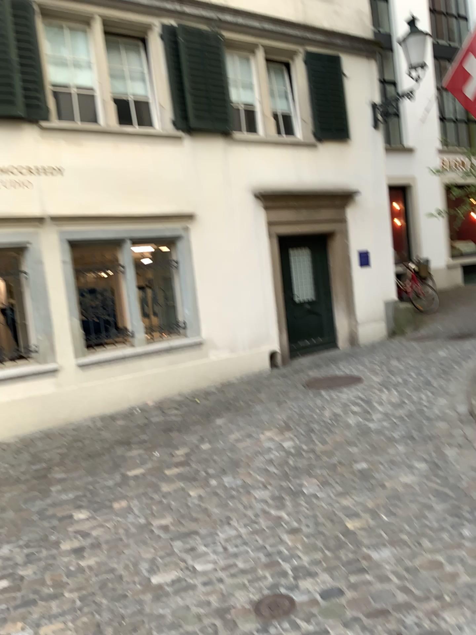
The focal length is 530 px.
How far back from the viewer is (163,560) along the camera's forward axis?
284cm

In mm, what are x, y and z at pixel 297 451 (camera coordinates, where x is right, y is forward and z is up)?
(471, 4266, -1093)

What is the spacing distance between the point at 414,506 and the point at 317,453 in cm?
111

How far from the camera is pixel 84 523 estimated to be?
3.44 meters

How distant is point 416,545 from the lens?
2.71 metres

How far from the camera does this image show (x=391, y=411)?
4953 mm

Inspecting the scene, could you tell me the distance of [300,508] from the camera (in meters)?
3.25

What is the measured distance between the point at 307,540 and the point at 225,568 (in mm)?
473

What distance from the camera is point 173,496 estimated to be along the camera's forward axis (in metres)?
3.70

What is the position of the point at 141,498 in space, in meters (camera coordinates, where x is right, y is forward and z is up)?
(-0.69, 3.74, -1.29)

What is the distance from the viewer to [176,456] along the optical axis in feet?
14.9

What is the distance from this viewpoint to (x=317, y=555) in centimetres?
270

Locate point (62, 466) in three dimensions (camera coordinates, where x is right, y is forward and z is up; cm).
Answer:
(-155, 464, -132)

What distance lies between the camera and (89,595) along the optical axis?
261cm
